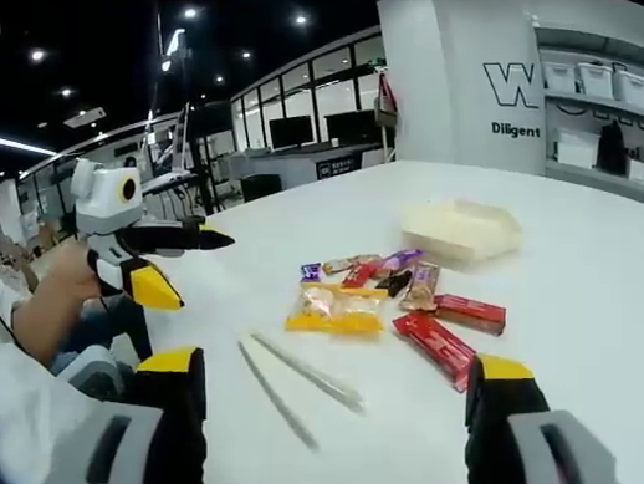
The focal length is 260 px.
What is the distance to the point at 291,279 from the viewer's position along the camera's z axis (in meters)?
0.343

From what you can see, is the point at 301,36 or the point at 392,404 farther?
the point at 301,36

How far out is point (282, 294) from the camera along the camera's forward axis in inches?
12.35

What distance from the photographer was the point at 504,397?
6.1 centimetres

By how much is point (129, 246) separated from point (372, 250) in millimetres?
324

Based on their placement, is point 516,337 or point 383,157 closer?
point 516,337

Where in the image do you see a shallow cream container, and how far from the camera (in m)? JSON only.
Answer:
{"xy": [463, 227], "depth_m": 0.404}

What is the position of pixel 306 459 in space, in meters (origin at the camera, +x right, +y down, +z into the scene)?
(-0.012, 0.142, 0.127)

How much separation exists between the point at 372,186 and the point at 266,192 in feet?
7.143

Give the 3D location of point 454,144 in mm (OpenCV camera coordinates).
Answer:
(1316, -968, 2247)

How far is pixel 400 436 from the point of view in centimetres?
13.4

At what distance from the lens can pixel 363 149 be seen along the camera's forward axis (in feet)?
8.286

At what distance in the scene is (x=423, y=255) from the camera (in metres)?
0.337

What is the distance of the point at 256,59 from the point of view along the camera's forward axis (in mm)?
3735

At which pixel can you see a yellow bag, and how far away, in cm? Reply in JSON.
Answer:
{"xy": [335, 306], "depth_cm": 26.2}

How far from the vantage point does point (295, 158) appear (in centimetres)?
249.6

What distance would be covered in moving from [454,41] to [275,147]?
91.66 inches

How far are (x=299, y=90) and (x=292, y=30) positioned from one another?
1.287 meters

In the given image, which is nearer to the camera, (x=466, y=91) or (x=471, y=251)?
(x=471, y=251)
